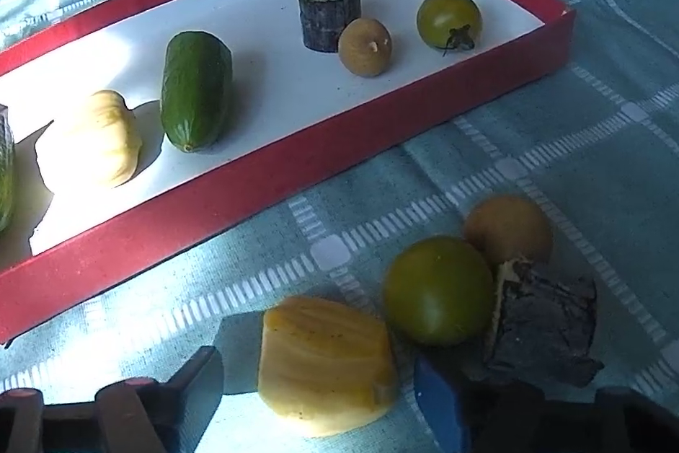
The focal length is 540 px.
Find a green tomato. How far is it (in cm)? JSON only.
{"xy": [450, 24], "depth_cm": 25.5}
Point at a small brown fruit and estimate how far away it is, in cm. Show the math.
Position in the image: (365, 43)
Opposite edges: (338, 47), (391, 47)
Apparent span = 391 - 338 = 53 px
True span ~ 2.6 cm
Depth = focal length * true span / apparent span = 540 * 2.6 / 53 = 26.5 cm
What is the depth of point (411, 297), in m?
0.155
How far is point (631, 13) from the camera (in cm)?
31.1
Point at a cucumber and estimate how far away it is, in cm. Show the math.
Position in the image: (197, 63)
Opposite edges: (162, 88), (232, 95)
Apparent span = sqrt((232 - 162)**2 + (95 - 88)**2) = 70 px
True span ~ 3.1 cm
Depth = focal length * true span / apparent span = 540 * 3.1 / 70 = 23.9 cm
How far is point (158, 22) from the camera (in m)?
0.315
